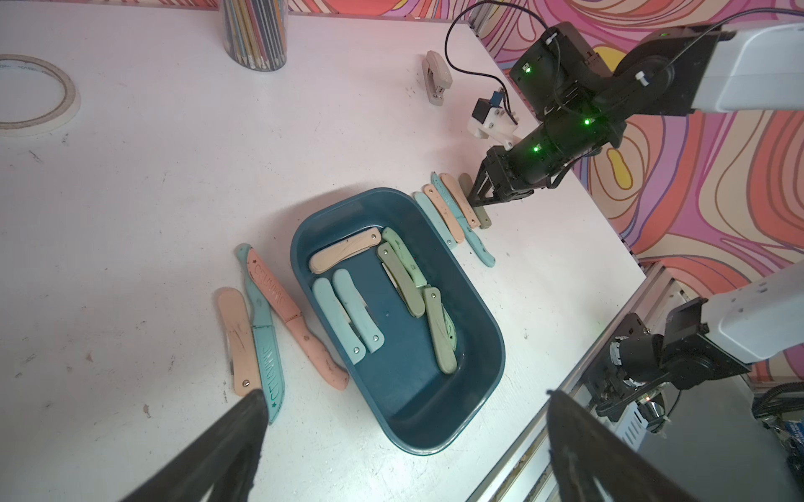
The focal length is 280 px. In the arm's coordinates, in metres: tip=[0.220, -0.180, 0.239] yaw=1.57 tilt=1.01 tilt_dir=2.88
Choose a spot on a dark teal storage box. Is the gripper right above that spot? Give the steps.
Dark teal storage box: at (404, 391)
Spot straight below the gripper: (315, 405)
Error right in the picture ≈ 0.093 m
Error up in the picture ≈ 0.013 m
Picture right, in the arm's axes = (cos(yaw), sin(yaw)) = (cos(1.57), sin(1.57)) = (0.001, 1.000)
Picture up, in the arm's axes = (-sin(yaw), cos(yaw)) = (-1.000, 0.001)
Move = error right * picture right + error up * picture up = 0.093 * (0.001, 1.000) + 0.013 * (-1.000, 0.001) = (-0.013, 0.093) m
New position = tip + move = (0.220, -0.180) + (-0.013, 0.093) = (0.207, -0.087) m
Length of the move = sqrt((-0.013)^2 + 0.093^2) = 0.094 m
Lined up (within 0.02 m)? 0.094 >= 0.02, so no
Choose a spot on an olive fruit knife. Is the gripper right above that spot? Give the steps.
Olive fruit knife: at (483, 215)
Spot straight below the gripper: (315, 405)
Error right in the picture ≈ 0.225 m
Error up in the picture ≈ 0.254 m
Picture right, in the arm's axes = (cos(yaw), sin(yaw)) = (cos(1.57), sin(1.57)) = (0.001, 1.000)
Picture up, in the arm's axes = (-sin(yaw), cos(yaw)) = (-1.000, 0.001)
Move = error right * picture right + error up * picture up = 0.225 * (0.001, 1.000) + 0.254 * (-1.000, 0.001) = (-0.254, 0.225) m
New position = tip + move = (0.220, -0.180) + (-0.254, 0.225) = (-0.034, 0.045) m
Length of the move = sqrt((-0.254)^2 + 0.225^2) = 0.339 m
Lined up (within 0.02 m)? 0.339 >= 0.02, so no
